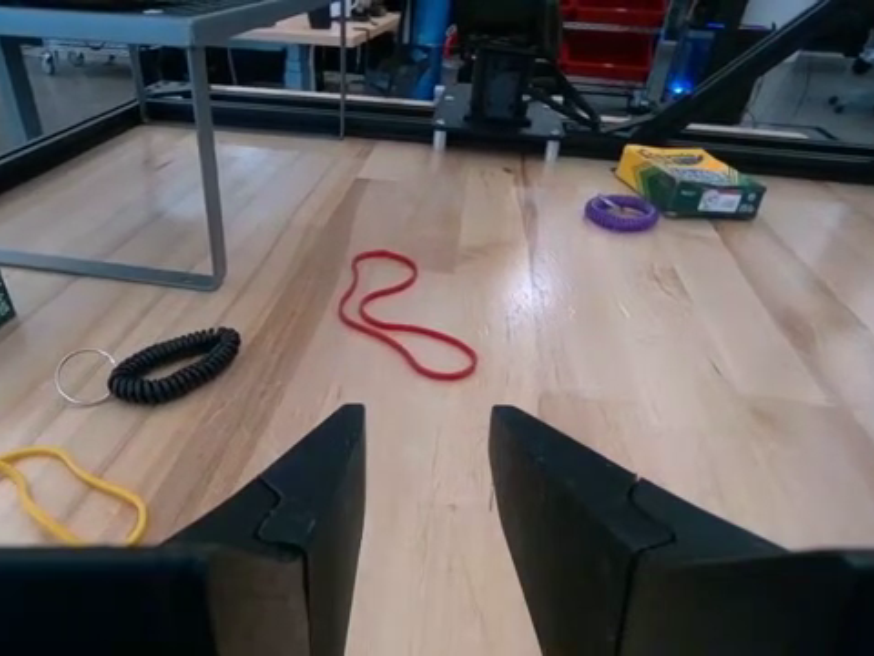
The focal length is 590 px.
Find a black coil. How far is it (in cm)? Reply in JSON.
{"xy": [213, 343], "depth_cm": 27.7}
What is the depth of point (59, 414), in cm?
24.2
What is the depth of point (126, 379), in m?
0.247
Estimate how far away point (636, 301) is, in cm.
33.9
